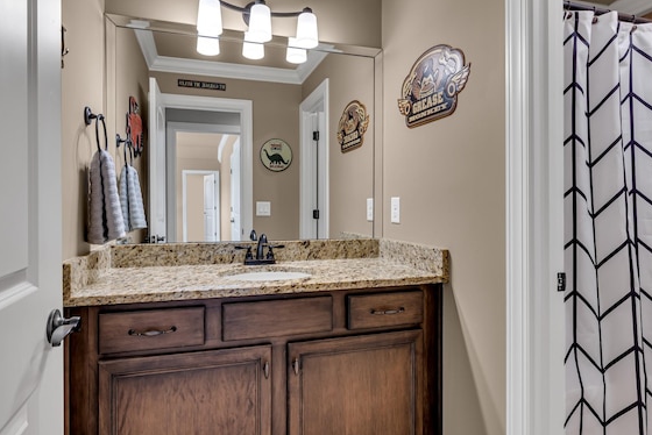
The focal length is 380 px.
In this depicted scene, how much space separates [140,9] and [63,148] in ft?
3.01

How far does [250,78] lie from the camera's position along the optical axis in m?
1.95

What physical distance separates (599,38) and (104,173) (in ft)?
6.30

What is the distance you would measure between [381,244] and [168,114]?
4.22 ft

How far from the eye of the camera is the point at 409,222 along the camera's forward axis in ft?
5.97

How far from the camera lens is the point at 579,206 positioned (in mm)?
1425

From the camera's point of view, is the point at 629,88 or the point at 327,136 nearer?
the point at 629,88

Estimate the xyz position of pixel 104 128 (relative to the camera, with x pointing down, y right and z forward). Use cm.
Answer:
(-36, -90, 148)

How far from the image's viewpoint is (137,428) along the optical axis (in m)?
1.24

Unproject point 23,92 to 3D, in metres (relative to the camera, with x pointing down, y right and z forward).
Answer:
(-0.22, -0.52, 0.63)

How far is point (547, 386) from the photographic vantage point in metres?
1.21

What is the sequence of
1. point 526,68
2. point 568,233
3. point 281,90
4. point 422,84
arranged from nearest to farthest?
point 526,68 < point 568,233 < point 422,84 < point 281,90

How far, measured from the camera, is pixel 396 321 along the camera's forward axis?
1534mm

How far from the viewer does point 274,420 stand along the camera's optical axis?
1386 mm

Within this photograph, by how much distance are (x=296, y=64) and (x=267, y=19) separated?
26 cm

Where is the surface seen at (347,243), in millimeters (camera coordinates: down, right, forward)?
(141, 114, 2045)

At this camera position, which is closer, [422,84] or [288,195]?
[422,84]

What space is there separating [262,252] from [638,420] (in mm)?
1650

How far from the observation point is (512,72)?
4.01ft

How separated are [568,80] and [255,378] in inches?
62.8

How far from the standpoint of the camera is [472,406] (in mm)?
1449

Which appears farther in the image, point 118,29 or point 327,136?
point 327,136

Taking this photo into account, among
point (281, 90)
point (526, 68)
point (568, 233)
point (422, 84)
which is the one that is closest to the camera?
point (526, 68)
